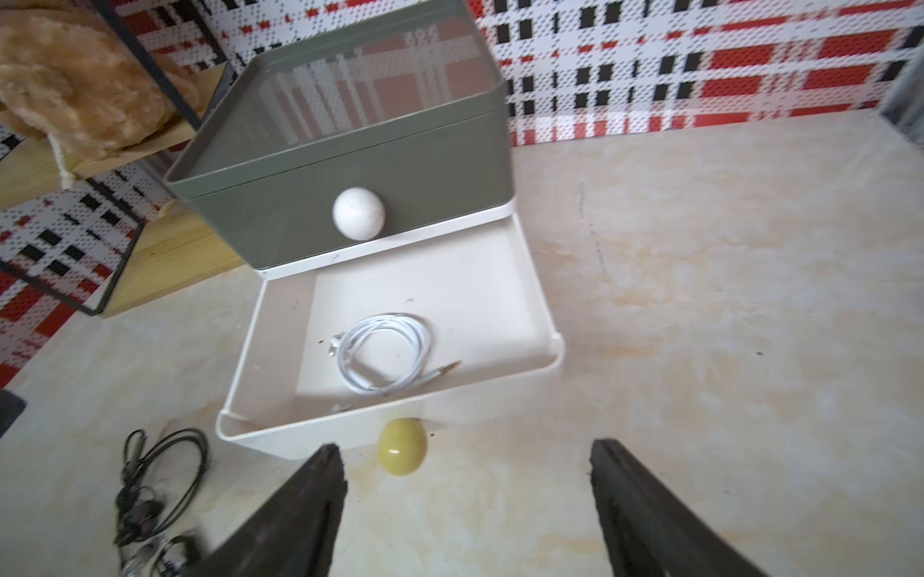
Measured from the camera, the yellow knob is 18.0 cm away.
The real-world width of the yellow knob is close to 2.7 cm.
